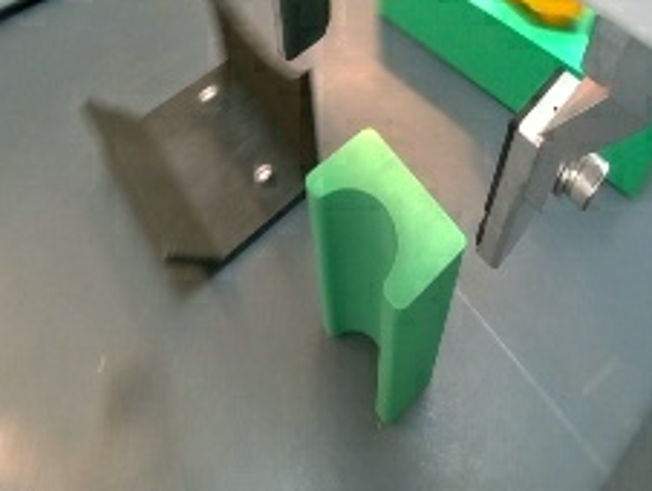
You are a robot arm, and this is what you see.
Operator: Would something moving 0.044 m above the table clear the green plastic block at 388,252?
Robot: No.
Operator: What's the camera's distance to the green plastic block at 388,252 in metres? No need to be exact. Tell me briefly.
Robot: 0.19 m.
